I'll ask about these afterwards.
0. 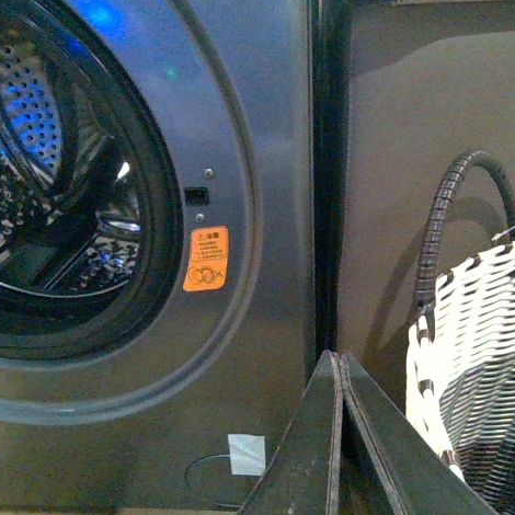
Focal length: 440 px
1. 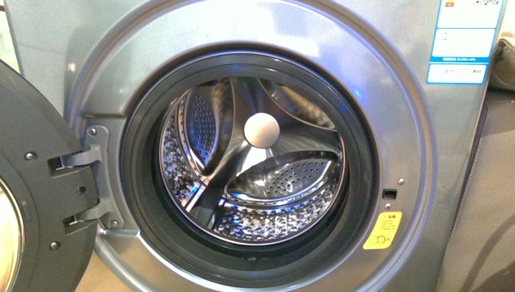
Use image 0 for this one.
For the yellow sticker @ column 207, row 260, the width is 32 mm.
